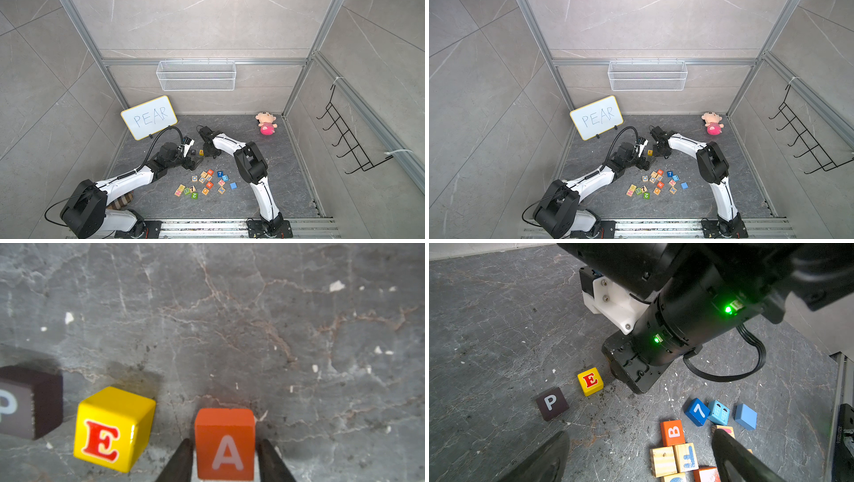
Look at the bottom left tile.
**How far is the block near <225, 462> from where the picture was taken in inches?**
3.2 inches

